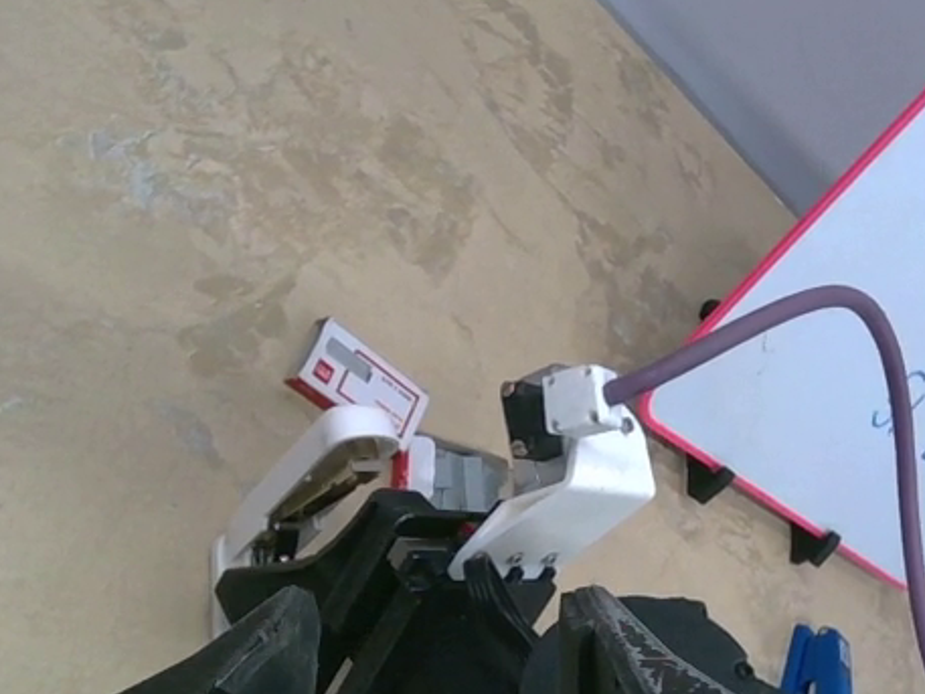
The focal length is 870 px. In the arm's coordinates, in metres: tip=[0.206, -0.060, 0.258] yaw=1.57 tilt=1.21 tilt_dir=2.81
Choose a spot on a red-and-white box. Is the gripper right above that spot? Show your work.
Red-and-white box: pixel (347, 375)
Where the gripper would land: (44, 646)
Offset right in the picture ~ 0.118 m
Offset up in the picture ~ 0.134 m
Picture right, in the arm's axes = (cos(yaw), sin(yaw)) = (cos(1.57), sin(1.57)) = (0.001, 1.000)
Picture up, in the arm's axes = (-sin(yaw), cos(yaw)) = (-1.000, 0.001)
Move = offset right * picture right + offset up * picture up = 0.118 * (0.001, 1.000) + 0.134 * (-1.000, 0.001) = (-0.134, 0.118) m
Target = tip + move = (0.206, -0.060) + (-0.134, 0.118) = (0.072, 0.058) m
Distance to move = sqrt((-0.134)**2 + 0.118**2) = 0.179 m
Lined up (within 0.02 m)? 0.179 >= 0.02, so no
